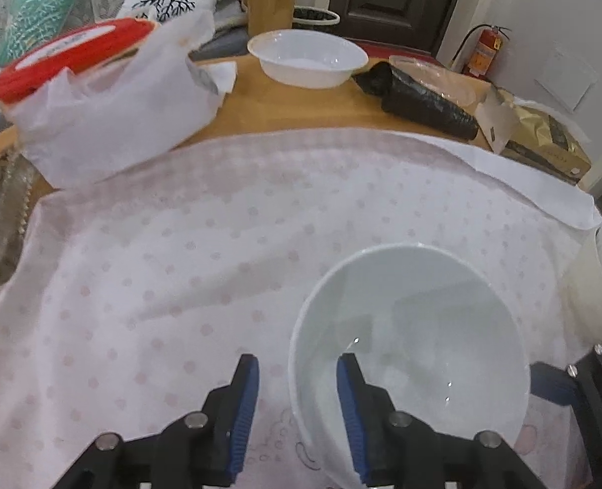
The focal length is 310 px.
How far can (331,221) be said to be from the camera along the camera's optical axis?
217 mm

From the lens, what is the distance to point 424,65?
1.400 ft

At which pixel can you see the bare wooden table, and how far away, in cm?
(309, 106), 30.1 cm

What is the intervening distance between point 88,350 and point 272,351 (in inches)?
4.61

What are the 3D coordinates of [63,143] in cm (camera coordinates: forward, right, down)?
(16.3, -17.0, -8.1)

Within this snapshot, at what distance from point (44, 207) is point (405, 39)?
7.182 feet

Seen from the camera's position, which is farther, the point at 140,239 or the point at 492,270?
the point at 492,270

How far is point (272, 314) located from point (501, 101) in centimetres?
36.7

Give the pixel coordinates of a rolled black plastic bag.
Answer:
(424, 96)

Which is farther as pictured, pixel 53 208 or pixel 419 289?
pixel 53 208

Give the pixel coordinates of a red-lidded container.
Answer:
(65, 54)

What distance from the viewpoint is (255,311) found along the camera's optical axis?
17.5cm

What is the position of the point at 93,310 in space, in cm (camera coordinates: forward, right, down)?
(16.0, -13.4, 3.8)

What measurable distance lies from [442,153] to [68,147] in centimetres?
32.2

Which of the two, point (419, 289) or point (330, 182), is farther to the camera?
point (330, 182)

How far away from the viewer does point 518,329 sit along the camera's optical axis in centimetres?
12.1

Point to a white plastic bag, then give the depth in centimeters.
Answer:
[110,106], 15.8 centimeters

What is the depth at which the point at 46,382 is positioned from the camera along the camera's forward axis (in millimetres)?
127

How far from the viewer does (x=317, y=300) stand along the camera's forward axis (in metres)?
0.123

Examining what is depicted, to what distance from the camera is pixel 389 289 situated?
151 mm

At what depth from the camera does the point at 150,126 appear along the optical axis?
187mm
